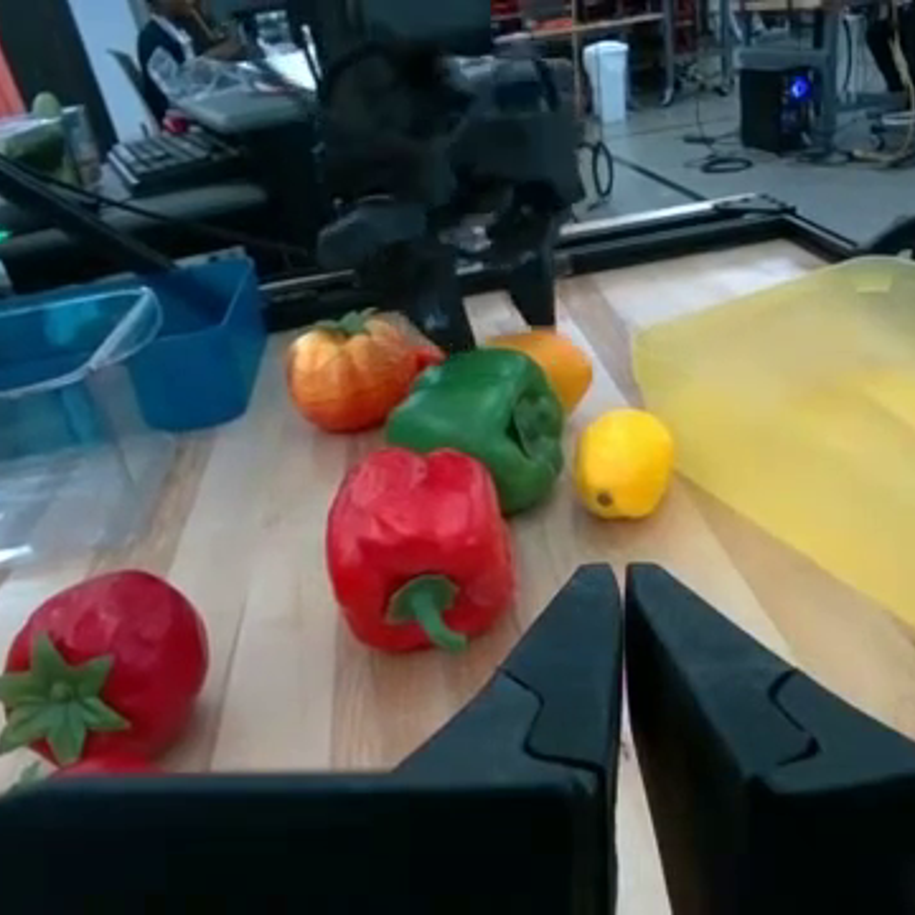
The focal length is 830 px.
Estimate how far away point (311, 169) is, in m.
0.962
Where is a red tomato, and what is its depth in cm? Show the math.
Location: (100, 684)
Edge pixels: (86, 580), (101, 755)
Size in the image = √((101 - 86)² + (755 - 580)²) = 176 px
True size ≈ 6.1 cm
Distance from the camera = focal length × true size / size in the image = 830 × 6.1 / 176 = 28.8 cm
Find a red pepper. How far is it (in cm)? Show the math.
Location: (420, 570)
Edge pixels: (419, 456), (419, 646)
Size in the image = 646 - 456 = 190 px
True size ≈ 7.6 cm
Distance from the camera = focal length × true size / size in the image = 830 × 7.6 / 190 = 33.2 cm
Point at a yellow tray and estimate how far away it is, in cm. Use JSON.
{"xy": [855, 395], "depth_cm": 47.9}
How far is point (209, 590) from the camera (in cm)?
39.6
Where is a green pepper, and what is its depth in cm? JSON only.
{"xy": [484, 410], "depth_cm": 38.3}
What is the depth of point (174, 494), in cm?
48.7
